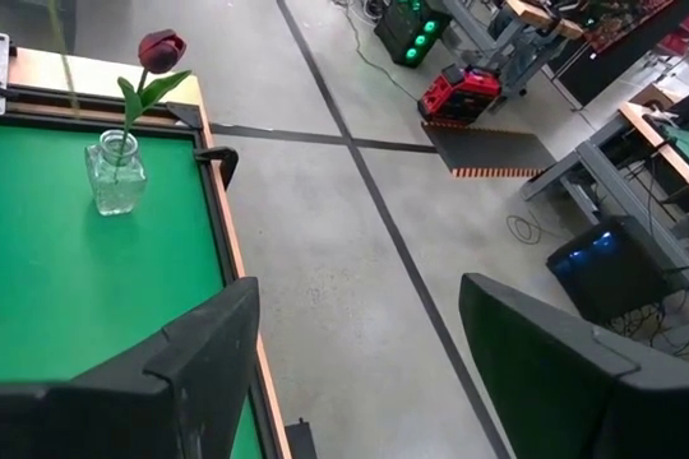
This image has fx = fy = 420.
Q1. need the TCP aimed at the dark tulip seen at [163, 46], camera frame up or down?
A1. up

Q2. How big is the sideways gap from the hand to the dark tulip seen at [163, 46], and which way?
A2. left by 15.3cm

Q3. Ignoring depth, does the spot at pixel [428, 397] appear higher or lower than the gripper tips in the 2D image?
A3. lower

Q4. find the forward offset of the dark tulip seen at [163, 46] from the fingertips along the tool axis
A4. 33.1cm

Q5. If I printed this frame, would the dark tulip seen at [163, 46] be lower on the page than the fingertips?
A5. no

